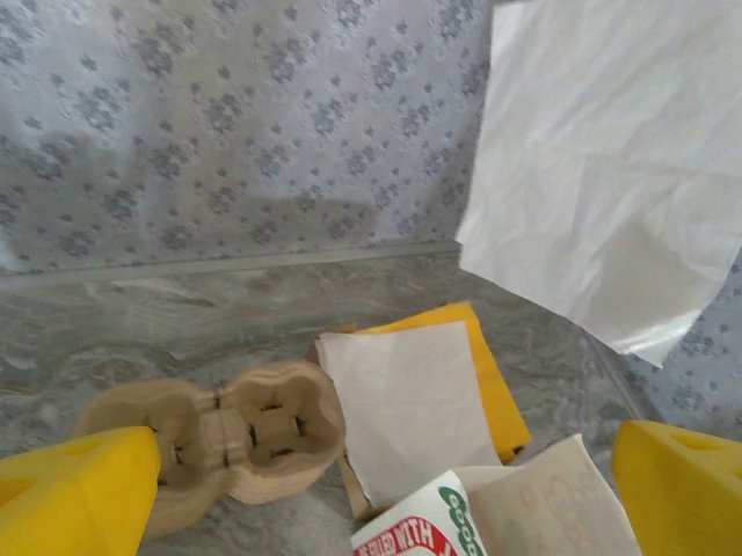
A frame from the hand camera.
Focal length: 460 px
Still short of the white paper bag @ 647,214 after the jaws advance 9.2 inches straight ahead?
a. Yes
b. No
b
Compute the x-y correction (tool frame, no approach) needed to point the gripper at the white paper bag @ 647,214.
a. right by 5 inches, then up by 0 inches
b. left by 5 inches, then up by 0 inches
a
